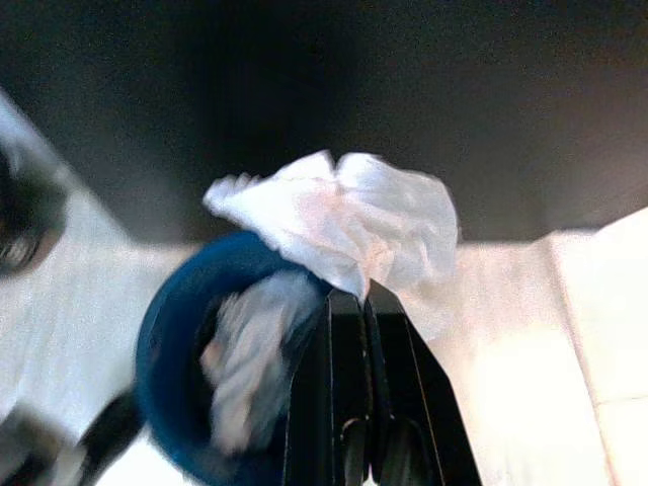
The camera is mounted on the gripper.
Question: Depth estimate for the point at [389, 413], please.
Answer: 6.7cm

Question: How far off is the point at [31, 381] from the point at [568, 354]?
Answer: 93.6cm

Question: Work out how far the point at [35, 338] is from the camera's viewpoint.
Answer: 65.9cm

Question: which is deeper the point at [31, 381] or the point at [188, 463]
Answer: the point at [31, 381]

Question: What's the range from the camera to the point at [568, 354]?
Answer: 78.6cm

